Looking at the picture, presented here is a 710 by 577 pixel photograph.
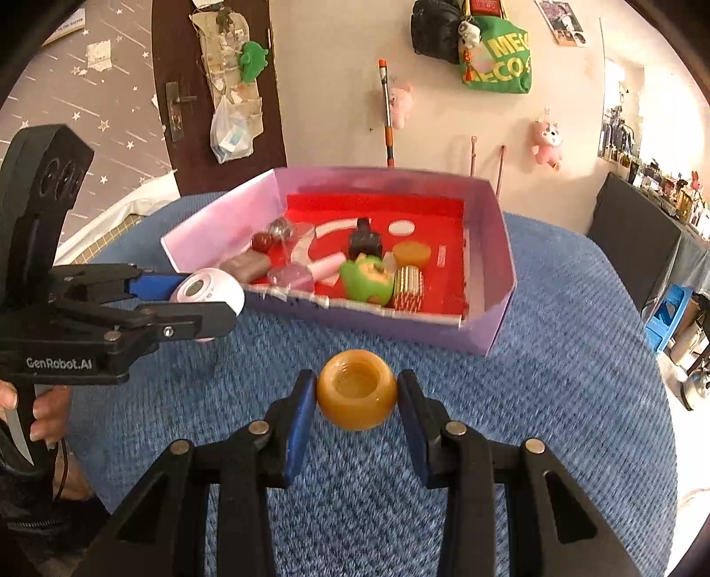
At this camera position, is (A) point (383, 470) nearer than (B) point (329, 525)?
No

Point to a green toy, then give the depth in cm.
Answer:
[365,277], 20.8 cm

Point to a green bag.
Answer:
[498,55]

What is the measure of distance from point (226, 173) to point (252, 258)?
3.548 feet

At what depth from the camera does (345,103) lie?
1123 mm

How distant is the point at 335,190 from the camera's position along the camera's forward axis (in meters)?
0.364

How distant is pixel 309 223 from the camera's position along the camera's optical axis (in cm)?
35.8

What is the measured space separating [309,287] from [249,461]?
7.38 inches

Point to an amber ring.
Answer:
(356, 389)

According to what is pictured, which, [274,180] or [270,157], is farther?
[270,157]

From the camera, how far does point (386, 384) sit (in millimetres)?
110

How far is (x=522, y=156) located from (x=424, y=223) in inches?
46.54

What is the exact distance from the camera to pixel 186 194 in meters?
0.850

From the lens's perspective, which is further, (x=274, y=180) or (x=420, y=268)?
(x=274, y=180)

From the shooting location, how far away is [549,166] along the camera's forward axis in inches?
38.10

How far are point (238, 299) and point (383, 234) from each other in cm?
22.5

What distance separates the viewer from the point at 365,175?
0.336 m

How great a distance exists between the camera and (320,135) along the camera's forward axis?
1.296 meters

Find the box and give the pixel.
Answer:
[496, 275]

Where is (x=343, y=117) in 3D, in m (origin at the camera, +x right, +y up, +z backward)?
(-0.066, 1.007, -1.183)

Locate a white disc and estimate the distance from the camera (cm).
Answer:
(401, 228), 32.4 cm

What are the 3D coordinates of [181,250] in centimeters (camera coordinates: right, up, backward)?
(-19.5, 6.4, -25.5)

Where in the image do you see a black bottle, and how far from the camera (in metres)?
(364, 242), 0.274 metres
